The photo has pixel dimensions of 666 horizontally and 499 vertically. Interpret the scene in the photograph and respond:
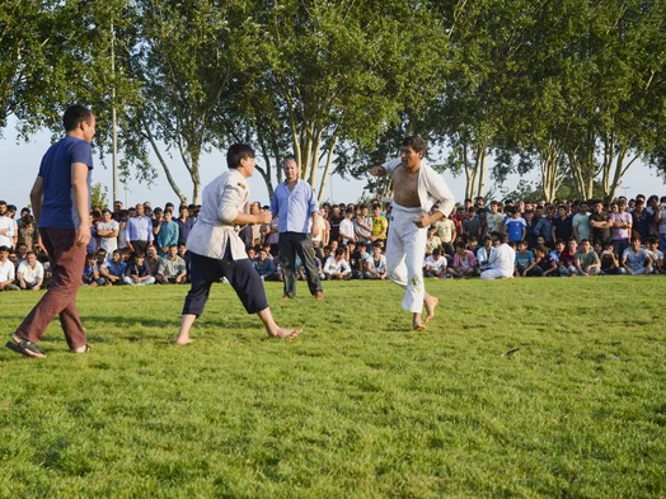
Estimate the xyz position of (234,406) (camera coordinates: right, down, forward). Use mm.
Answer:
(-595, 952, 4657)

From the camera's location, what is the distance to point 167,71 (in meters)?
29.4

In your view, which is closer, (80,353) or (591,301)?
(80,353)

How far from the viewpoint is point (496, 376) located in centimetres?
563

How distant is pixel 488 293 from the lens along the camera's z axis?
13.0m

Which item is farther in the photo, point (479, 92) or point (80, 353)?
point (479, 92)

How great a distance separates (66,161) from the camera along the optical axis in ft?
21.0

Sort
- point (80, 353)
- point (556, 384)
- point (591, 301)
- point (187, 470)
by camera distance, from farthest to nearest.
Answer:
point (591, 301) > point (80, 353) > point (556, 384) > point (187, 470)

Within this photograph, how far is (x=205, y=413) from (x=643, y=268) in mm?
17743

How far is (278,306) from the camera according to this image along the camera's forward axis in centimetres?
1070

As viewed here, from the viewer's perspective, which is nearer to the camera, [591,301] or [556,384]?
[556,384]

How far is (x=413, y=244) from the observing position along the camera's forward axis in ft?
27.5

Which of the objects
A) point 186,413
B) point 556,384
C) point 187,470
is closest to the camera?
point 187,470

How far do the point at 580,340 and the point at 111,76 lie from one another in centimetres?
2142

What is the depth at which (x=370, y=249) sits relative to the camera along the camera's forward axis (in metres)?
20.8

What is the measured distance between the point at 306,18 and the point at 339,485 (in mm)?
27632

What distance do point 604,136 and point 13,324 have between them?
1341 inches

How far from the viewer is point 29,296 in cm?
1484

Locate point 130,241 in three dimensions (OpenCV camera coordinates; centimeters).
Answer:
(-523, -20, 1988)

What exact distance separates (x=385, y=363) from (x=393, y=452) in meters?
2.36

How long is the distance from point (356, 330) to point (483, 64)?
2720 centimetres

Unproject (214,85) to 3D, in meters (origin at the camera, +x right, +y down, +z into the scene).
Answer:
(-4.56, -6.29, 29.55)

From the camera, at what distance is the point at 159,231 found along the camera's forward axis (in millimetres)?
19976
